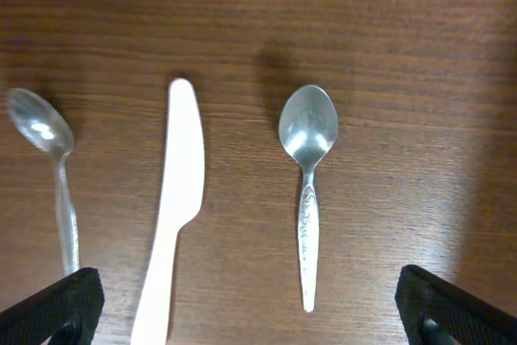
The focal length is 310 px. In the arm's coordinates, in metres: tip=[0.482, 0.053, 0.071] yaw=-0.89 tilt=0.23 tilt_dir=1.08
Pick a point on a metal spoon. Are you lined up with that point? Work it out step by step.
Metal spoon: at (309, 118)
Where the gripper would land: (262, 200)
Offset right in the image ≈ 0.022 m
Offset up in the image ≈ 0.046 m
Image right, in the arm's axes = (cos(yaw), sin(yaw)) = (cos(-0.89), sin(-0.89)) = (0.629, -0.777)
Image up, in the arm's axes = (-sin(yaw), cos(yaw)) = (0.777, 0.629)
Move = offset right · image right + offset up · image up = 0.022 · (0.629, -0.777) + 0.046 · (0.777, 0.629) = (0.050, 0.012) m
Goal = tip + move = (0.482, 0.053) + (0.050, 0.012) = (0.532, 0.065) m
Distance to move = √(0.050² + 0.012²) = 0.051 m
Lined up (within 0.02 m)? 0.051 ≥ 0.02, so no
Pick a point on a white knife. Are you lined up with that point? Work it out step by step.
White knife: at (184, 162)
Where the gripper would land: (262, 200)
Offset right in the image ≈ -0.042 m
Offset up in the image ≈ 0.021 m
Image right, in the arm's axes = (cos(yaw), sin(yaw)) = (cos(-0.89), sin(-0.89)) = (0.629, -0.777)
Image up, in the arm's axes = (-sin(yaw), cos(yaw)) = (0.777, 0.629)
Move = offset right · image right + offset up · image up = -0.042 · (0.629, -0.777) + 0.021 · (0.777, 0.629) = (-0.010, 0.046) m
Goal = tip + move = (0.482, 0.053) + (-0.010, 0.046) = (0.472, 0.099) m
Distance to move = √((-0.010)² + 0.046²) = 0.047 m
Lined up (within 0.02 m)? 0.047 ≥ 0.02, so no
